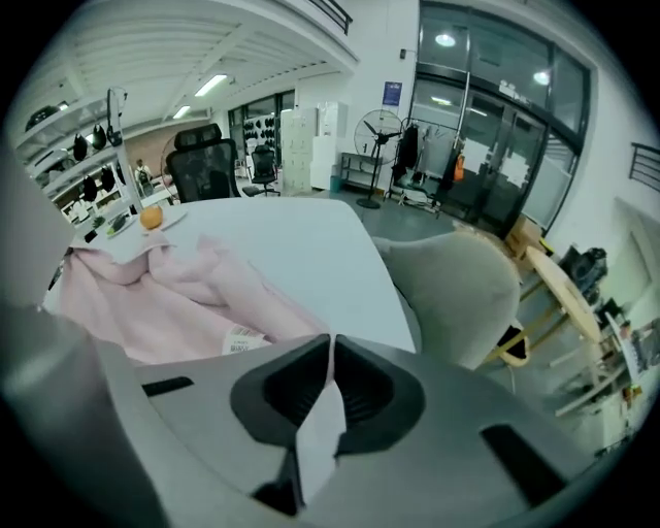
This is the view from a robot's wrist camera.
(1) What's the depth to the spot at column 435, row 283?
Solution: 33.4cm
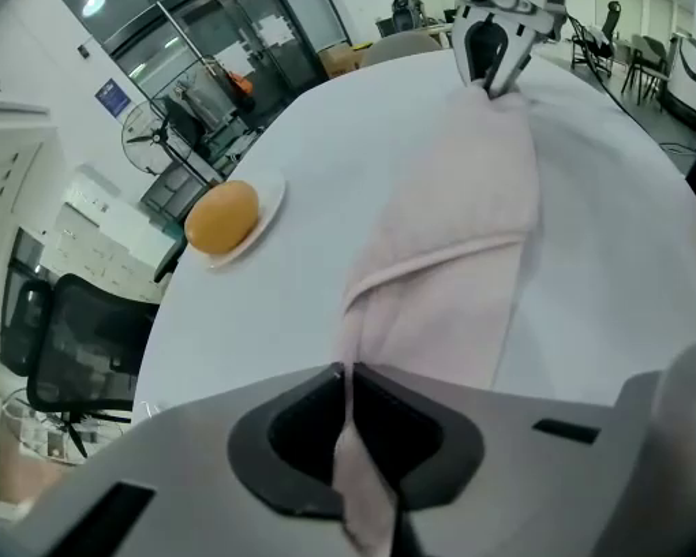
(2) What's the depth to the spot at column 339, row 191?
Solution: 19.6cm
